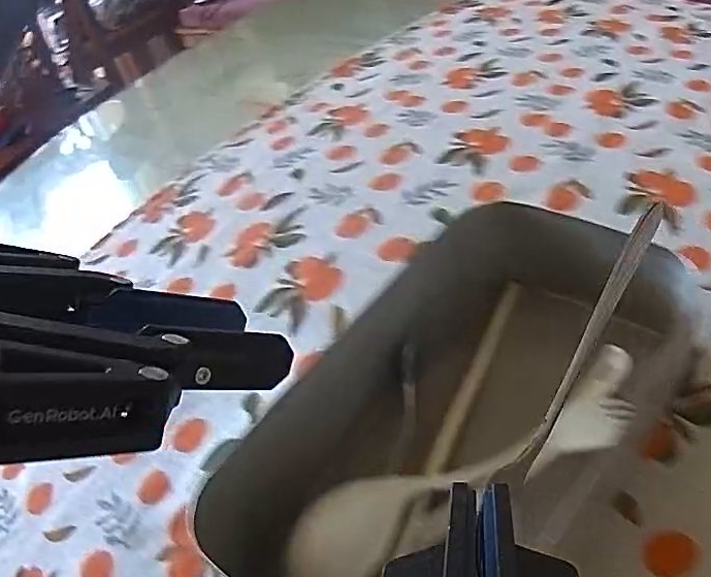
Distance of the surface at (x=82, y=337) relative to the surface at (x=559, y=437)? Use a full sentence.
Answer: The 3D distance between the surface at (x=559, y=437) and the surface at (x=82, y=337) comes to 17.8 cm.
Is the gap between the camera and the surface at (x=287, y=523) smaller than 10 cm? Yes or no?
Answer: No
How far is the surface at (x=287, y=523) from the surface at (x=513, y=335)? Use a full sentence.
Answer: The distance separating the surface at (x=287, y=523) and the surface at (x=513, y=335) is roughly 14.0 cm.
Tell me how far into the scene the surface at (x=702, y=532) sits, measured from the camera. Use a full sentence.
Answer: Along the camera's viewing axis, the surface at (x=702, y=532) is 20.5 cm out.
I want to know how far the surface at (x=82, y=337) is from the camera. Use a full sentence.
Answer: The camera is separated from the surface at (x=82, y=337) by 14.5 cm.
